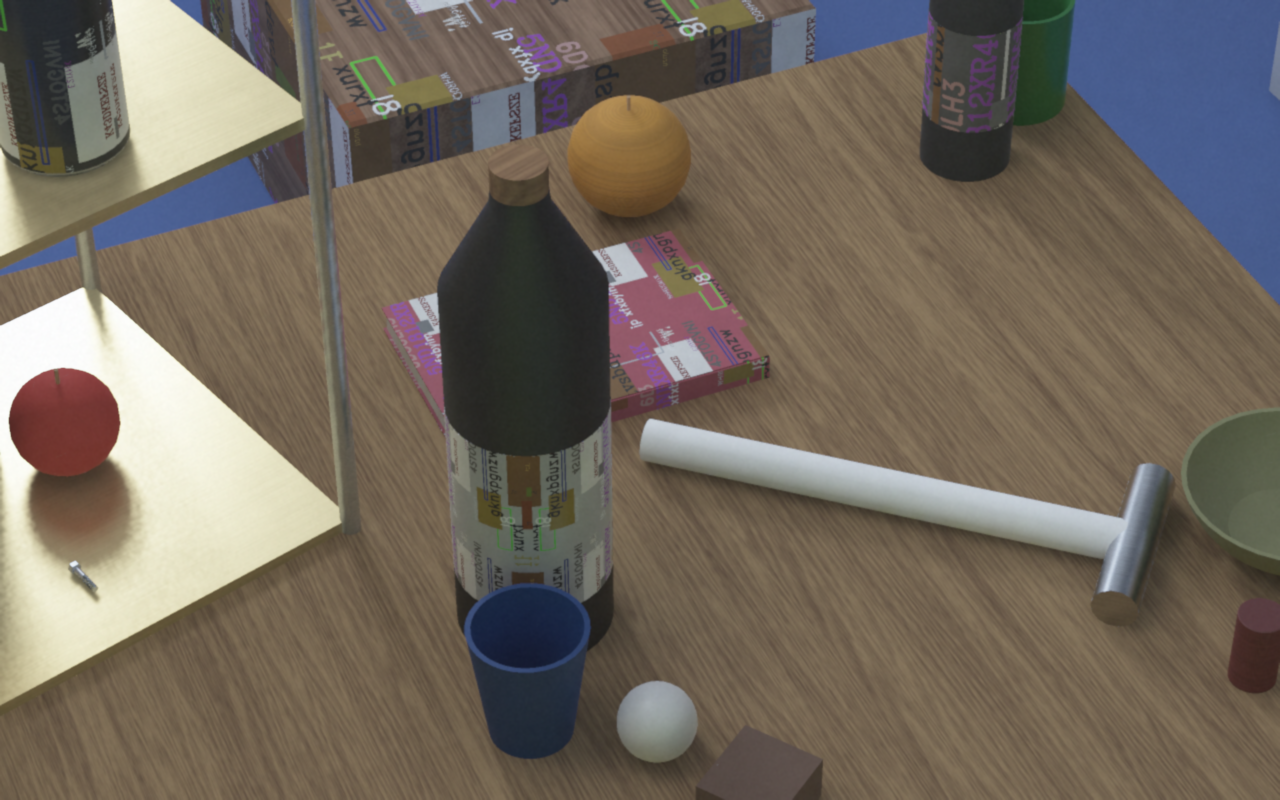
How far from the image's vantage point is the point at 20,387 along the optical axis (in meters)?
1.80

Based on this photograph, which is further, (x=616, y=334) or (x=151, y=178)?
(x=616, y=334)

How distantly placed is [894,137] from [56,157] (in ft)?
2.31

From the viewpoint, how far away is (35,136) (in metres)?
1.54

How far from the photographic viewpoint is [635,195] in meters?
1.97

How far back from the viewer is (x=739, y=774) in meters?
1.61

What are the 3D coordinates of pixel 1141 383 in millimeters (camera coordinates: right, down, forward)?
(304, -10, 1885)

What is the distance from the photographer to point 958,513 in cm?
177.2

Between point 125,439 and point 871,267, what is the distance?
0.48m

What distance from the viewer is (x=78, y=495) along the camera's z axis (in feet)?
5.92

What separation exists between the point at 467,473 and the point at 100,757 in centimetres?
25.1

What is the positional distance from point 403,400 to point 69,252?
5.371ft

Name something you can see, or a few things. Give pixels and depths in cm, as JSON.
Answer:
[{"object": "hammer", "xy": [947, 504], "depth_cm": 177.3}, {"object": "bottle", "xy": [528, 398], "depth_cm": 158.0}]

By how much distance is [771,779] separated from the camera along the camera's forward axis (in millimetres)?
1606

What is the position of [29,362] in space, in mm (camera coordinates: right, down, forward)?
(-372, -23, 1894)

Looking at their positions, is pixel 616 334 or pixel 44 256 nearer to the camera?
pixel 616 334

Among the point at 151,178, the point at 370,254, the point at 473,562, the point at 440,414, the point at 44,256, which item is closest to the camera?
the point at 151,178

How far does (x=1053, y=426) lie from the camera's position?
6.088ft
